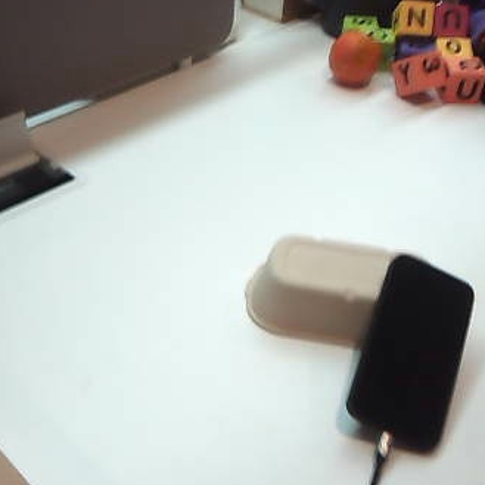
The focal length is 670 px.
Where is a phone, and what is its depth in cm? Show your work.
Pixel: (413, 344)
Opposite edges: (364, 340), (458, 365)
Apparent span = sqrt((458 - 364)^2 + (365 - 340)^2) = 97 px
Real span ≈ 8.3 cm
Depth = focal length * real span / apparent span = 670 * 8.3 / 97 = 57.3 cm
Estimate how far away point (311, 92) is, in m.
1.015
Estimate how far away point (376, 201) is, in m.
0.800
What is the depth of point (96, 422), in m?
0.553
